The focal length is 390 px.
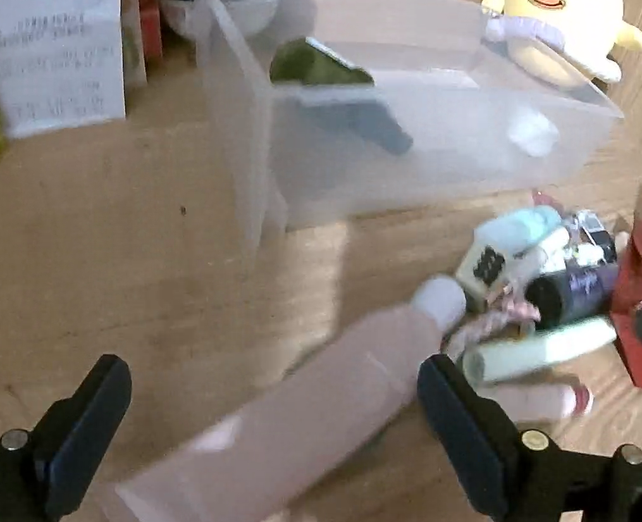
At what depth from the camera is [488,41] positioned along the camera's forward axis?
29.3cm

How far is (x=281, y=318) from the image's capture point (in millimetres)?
155

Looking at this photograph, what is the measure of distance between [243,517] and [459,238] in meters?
0.167

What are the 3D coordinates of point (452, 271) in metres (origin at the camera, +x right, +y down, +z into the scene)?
(0.065, 0.005, 0.185)

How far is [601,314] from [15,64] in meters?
0.360

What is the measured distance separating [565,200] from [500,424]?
0.756 ft

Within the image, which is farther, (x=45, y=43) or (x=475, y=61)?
(x=475, y=61)

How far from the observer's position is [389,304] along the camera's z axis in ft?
0.549

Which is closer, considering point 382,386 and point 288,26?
point 382,386

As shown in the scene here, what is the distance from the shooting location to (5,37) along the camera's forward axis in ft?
0.454

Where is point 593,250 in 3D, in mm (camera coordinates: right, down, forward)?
(168, -5, 196)

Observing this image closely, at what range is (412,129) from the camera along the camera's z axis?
0.490 ft

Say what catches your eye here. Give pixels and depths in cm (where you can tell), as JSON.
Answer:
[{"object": "pink tube", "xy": [295, 413], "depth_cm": 10.5}, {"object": "clear plastic bin", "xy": [402, 173]}]

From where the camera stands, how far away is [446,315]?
0.144 meters

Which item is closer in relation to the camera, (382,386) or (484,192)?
(382,386)

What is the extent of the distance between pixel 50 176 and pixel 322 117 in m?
0.160

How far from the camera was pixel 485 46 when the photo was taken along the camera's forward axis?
11.75 inches

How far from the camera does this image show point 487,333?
160 millimetres
